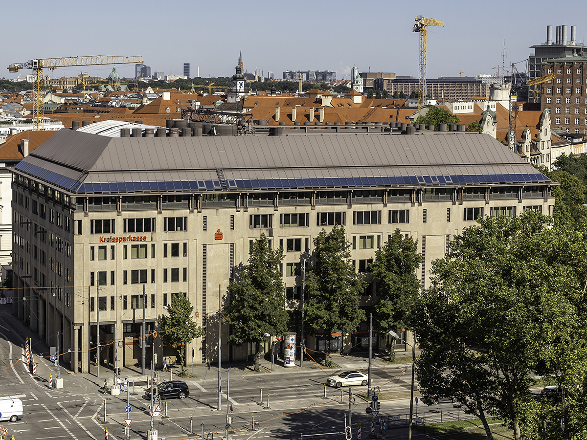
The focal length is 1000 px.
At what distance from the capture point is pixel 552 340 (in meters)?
76.1

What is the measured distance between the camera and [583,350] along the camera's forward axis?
7525cm

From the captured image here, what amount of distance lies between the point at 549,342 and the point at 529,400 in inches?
203

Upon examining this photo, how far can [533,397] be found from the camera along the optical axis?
258 feet

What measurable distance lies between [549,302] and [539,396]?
8550mm

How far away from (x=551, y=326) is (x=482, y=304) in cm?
628

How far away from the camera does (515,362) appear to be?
77.6m

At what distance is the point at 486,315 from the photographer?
79.6 meters

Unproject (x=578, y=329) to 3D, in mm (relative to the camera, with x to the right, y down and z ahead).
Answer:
(22223, 8512, 77562)

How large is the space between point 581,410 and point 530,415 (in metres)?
3.89

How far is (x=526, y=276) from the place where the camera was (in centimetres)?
7838

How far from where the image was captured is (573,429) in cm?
7431

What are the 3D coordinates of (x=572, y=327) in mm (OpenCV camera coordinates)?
(21710, 8391, 77500)

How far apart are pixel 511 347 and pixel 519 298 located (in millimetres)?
3920

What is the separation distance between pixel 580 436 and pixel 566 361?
567 cm

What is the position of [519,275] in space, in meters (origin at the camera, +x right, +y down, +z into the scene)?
(17.90, 4.44, 79.00)

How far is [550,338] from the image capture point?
75.6m

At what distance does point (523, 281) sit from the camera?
3125 inches
